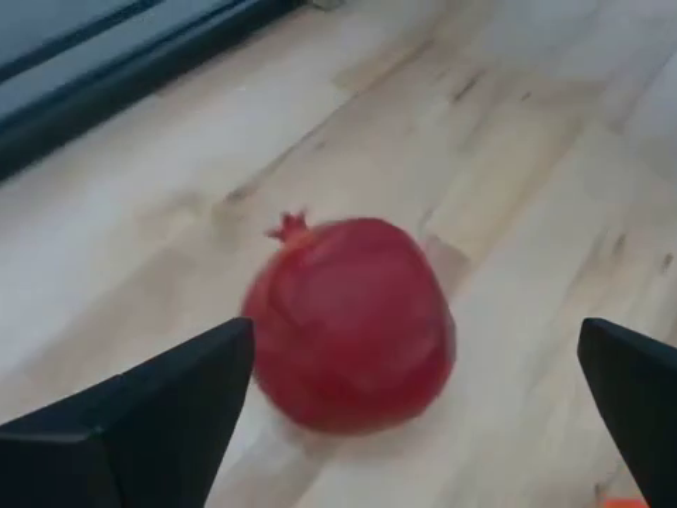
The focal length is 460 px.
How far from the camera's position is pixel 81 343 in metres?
0.212

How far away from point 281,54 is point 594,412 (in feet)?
0.950

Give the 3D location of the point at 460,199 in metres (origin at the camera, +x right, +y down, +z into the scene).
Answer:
(0.070, -0.031, 0.255)

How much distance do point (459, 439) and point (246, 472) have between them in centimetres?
8.8

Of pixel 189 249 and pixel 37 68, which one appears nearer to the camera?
pixel 189 249

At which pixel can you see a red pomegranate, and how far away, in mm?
(350,323), 168 mm

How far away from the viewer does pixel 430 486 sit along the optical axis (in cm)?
17.9

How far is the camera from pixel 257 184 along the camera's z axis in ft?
0.855

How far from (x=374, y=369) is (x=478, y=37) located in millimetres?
285

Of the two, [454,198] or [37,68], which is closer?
[454,198]

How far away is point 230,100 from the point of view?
0.971 ft

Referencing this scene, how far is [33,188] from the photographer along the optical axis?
10.17 inches

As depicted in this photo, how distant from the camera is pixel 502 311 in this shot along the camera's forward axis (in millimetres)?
219

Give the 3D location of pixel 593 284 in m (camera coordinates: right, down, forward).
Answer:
(0.134, 0.016, 0.227)

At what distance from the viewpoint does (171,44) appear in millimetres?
297

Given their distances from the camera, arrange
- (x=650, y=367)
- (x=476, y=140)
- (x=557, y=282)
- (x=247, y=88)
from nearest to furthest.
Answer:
(x=650, y=367) → (x=557, y=282) → (x=476, y=140) → (x=247, y=88)

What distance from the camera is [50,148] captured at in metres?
0.272

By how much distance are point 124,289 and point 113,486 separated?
0.180 meters
